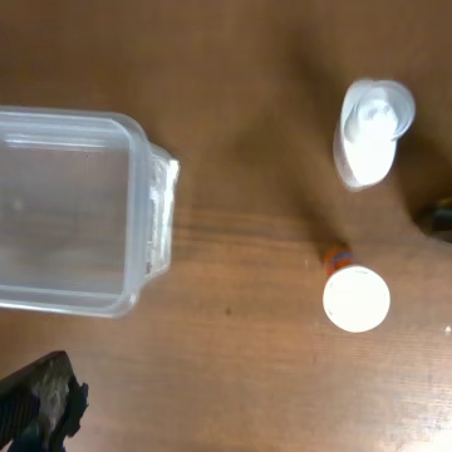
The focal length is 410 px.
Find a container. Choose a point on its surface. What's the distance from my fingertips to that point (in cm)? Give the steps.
Where the fingertips would meet: pixel (267, 374), depth ≈ 9.5 cm
Container: pixel (23, 193), depth ≈ 37.5 cm
Ahead = object depth - fingertip depth = 37.5 - 9.5 = 28.0 cm
Right of the fingertips ≈ -22.8 cm
Down from the fingertips ≈ -6.3 cm
Straight-line distance = √(ahead² + right² + down²) = √(28.0² + (-22.8)² + (-6.3)²) = 36.7 cm
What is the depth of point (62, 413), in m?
0.085
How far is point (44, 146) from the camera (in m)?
0.371
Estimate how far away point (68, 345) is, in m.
0.379
